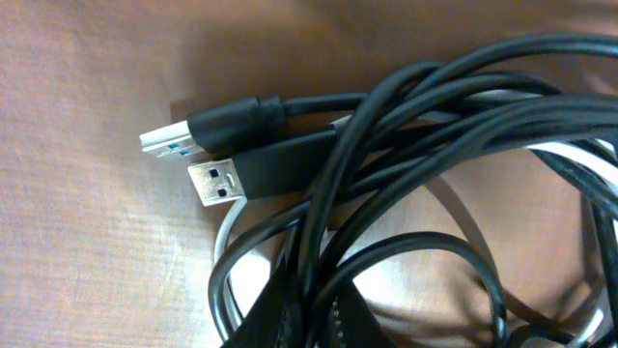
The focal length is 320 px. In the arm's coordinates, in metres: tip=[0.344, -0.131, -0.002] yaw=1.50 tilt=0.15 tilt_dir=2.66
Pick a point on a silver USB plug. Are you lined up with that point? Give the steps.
Silver USB plug: at (213, 174)
Spot straight below the gripper: (307, 285)
Error right in the image ~ -0.025 m
Error up in the image ~ 0.034 m
Image right, in the arm's axes = (cos(yaw), sin(yaw)) = (cos(1.50), sin(1.50)) = (0.071, 0.997)
Image up, in the arm's axes = (-sin(yaw), cos(yaw)) = (-0.997, 0.071)
Move = error right * image right + error up * image up = -0.025 * (0.071, 0.997) + 0.034 * (-0.997, 0.071) = (-0.036, -0.023) m
Goal = tip + move = (0.344, -0.131) + (-0.036, -0.023) = (0.308, -0.154) m
Distance to move = sqrt((-0.036)**2 + (-0.023)**2) = 0.043 m
Lined up (within 0.02 m)? 0.043 >= 0.02, so no
